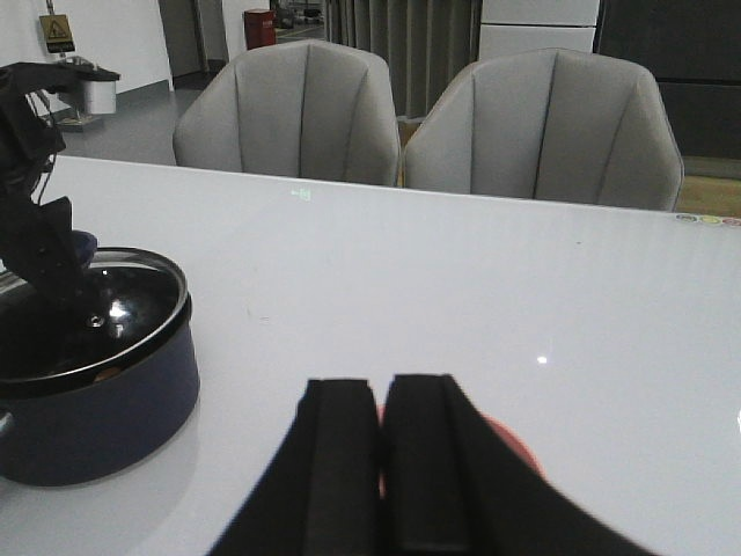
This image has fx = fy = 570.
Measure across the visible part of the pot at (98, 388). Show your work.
Real size ≈ 17.5 cm
Edge pixels: (99, 249), (99, 476)
Apparent size = 476 - 249 = 227 px
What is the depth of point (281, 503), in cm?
7.5
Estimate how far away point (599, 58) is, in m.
0.978
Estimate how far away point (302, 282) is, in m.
0.626
